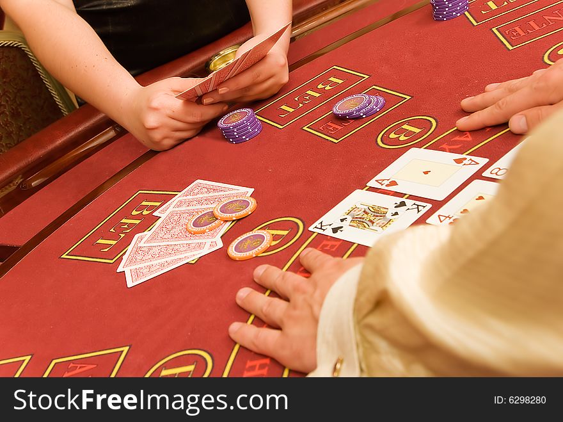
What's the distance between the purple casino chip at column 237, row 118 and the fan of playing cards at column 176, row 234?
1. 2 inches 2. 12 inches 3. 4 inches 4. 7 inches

4

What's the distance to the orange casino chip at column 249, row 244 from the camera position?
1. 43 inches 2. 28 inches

2

